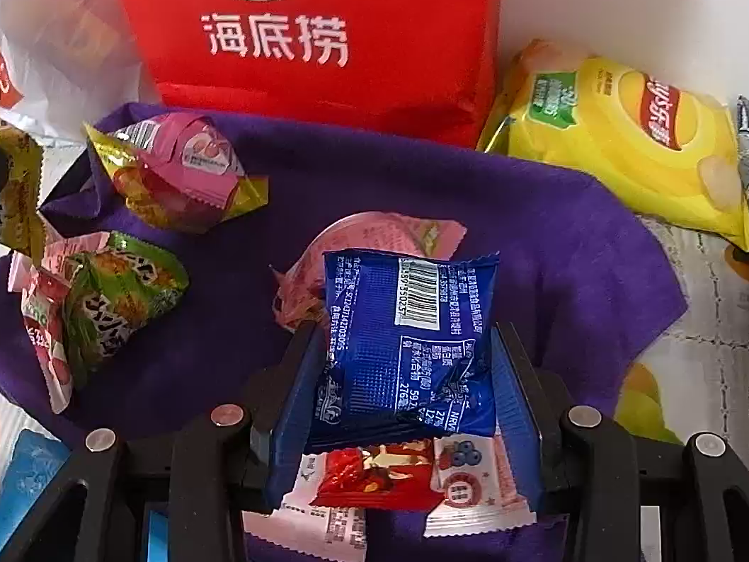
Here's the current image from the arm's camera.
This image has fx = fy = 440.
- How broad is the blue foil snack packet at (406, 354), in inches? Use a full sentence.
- From the image, the width of the blue foil snack packet at (406, 354) is estimated at 1.6 in.
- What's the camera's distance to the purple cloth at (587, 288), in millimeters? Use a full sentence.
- The purple cloth at (587, 288) lies at roughly 186 mm from the camera.
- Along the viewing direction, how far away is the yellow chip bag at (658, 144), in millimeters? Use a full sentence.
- From the lens, the yellow chip bag at (658, 144) is about 225 mm away.
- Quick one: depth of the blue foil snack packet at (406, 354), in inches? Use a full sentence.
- From the viewpoint of this photo, the blue foil snack packet at (406, 354) is 4.2 in away.
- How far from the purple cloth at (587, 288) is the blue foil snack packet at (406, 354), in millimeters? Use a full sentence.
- From the blue foil snack packet at (406, 354) to the purple cloth at (587, 288) it is 114 mm.
